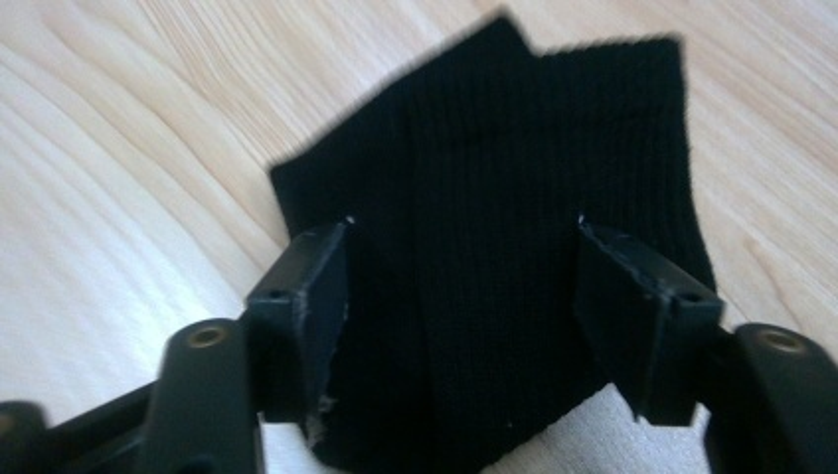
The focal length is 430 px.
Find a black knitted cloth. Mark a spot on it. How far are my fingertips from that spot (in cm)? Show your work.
Where the fingertips would meet: at (452, 261), depth: about 11.2 cm
Black knitted cloth: at (506, 143), depth: about 9.6 cm
Forward = object depth - fingertip depth = 9.6 - 11.2 = -1.6 cm
Right of the fingertips: about 1.1 cm
Down from the fingertips: about -2.7 cm
Total distance = sqrt(forward^2 + right^2 + down^2) = sqrt((-1.6)^2 + 1.1^2 + (-2.7)^2) = 3.3 cm
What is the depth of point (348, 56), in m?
0.134
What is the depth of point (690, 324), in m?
0.062
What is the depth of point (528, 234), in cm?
9.3
